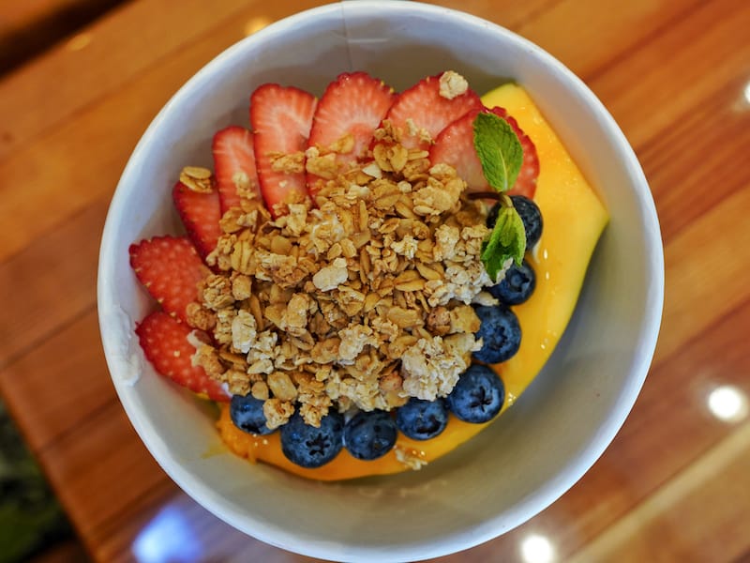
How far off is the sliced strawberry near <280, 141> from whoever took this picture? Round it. 27 cm.
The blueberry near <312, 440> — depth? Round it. 25 cm.
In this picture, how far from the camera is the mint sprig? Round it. 25 cm.
